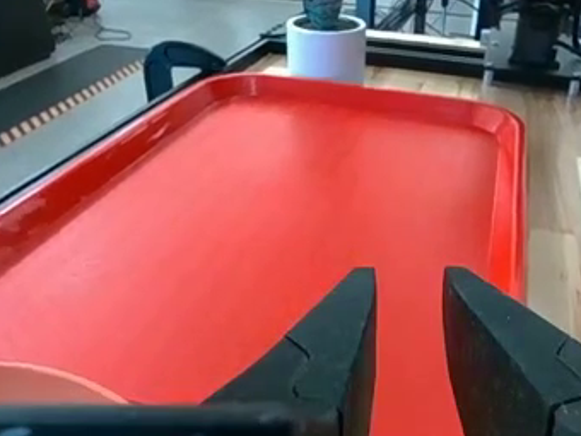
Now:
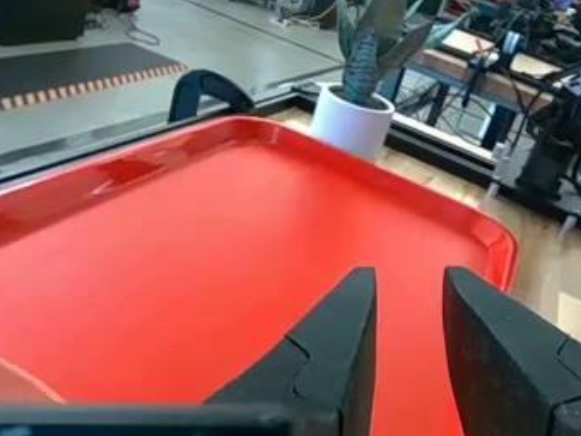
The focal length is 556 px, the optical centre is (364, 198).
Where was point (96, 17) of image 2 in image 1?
[62, 29]
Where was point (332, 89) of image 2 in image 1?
[297, 23]
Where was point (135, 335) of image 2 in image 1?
[164, 310]
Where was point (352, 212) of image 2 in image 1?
[350, 138]
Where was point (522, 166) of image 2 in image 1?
[511, 45]
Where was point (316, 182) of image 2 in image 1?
[306, 120]
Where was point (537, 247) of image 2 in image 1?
[545, 120]
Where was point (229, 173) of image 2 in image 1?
[218, 135]
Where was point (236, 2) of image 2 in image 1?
out of view
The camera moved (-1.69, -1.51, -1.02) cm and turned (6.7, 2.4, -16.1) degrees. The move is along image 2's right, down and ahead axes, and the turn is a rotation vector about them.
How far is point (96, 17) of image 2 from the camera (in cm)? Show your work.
Match in image 1: (62, 29)
Lens distortion: small
Without the rotation = (62, 29) rotated by (-6.7, -2.4, 16.1) degrees = (93, 16)
Disparity in x = 93 − 96 = -3 px, too small to triangulate
Depth ≈ 408.2 cm
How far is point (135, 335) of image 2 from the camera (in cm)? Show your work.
Match in image 1: (164, 310)
Lens distortion: small
Without the rotation = (164, 310) rotated by (-6.7, -2.4, 16.1) degrees = (98, 315)
Disparity in x = 98 − 135 = -37 px
Pixels from centre = 98 − 364 = -266 px
Depth = (focal length × move right − pixels from centre × move ahead) ÷ disparity = (556 × (-1.69) − (-266) × (-1.02)) ÷ (-37) = (-939.64 − 271.32) ÷ (-37) = -1210.96 ÷ (-37) = 32.7 cm
